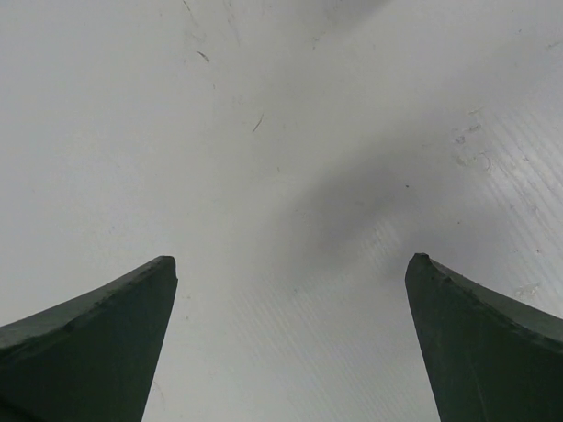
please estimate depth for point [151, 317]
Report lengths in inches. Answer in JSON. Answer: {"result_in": 4.9}
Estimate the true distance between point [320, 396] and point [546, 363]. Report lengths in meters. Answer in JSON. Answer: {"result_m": 0.233}
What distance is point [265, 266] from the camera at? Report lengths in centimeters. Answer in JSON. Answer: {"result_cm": 28.4}
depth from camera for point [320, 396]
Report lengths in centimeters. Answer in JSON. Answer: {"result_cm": 27.5}
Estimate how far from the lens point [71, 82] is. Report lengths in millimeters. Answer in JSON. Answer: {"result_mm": 351}
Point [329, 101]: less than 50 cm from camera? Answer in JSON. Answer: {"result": true}
